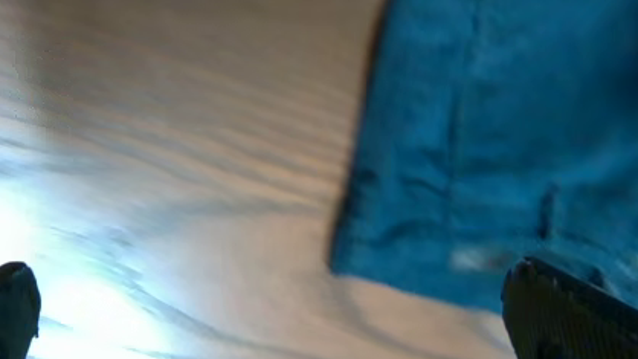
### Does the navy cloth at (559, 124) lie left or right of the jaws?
Right, that's it.

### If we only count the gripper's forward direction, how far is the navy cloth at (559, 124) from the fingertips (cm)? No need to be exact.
That'd be 19 centimetres.

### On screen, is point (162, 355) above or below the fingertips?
Point (162, 355) appears below the fingertips in the picture.

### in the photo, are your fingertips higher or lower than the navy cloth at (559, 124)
The fingertips are lower in the photo.

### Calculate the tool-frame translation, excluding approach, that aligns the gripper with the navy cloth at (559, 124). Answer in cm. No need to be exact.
You'd move 17 centimetres right and 6 centimetres down.

